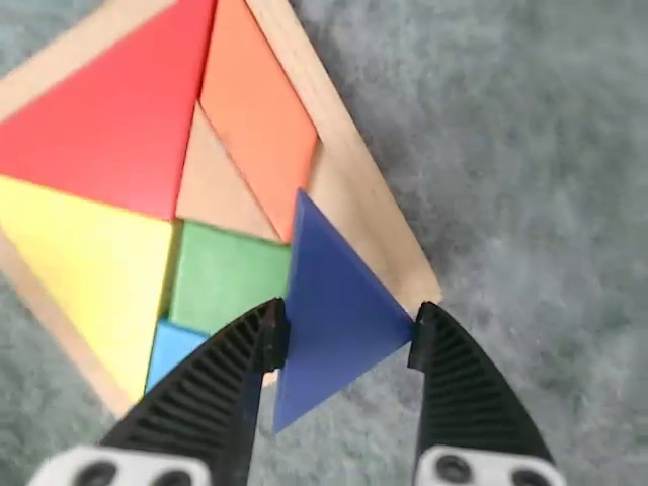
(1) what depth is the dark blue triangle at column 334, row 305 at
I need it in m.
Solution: 0.119
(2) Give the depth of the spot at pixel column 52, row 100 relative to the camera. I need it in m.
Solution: 0.137
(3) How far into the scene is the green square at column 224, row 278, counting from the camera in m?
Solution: 0.147
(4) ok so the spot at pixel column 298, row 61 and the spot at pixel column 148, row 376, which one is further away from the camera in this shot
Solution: spot at pixel column 148, row 376
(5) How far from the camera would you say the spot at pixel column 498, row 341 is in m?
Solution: 0.158
